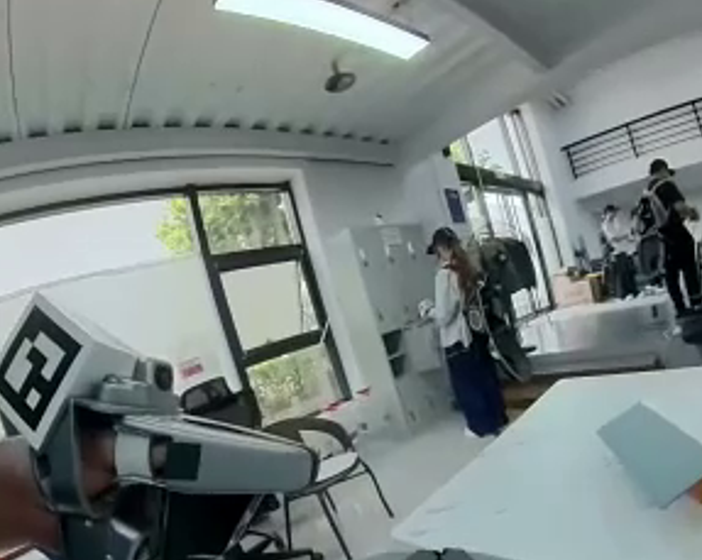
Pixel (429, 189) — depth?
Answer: 4.56 meters
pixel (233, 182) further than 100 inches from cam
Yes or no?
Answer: yes
